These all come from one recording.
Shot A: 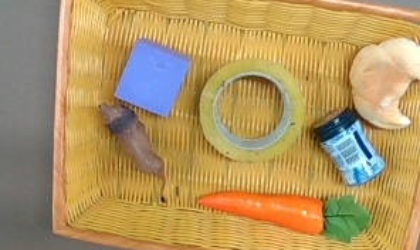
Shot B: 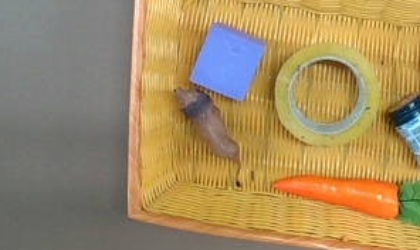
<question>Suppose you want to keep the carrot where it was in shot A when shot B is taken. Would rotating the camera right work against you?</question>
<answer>No</answer>
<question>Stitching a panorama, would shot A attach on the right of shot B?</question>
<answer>Yes</answer>
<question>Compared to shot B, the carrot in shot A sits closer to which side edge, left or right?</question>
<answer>Left</answer>
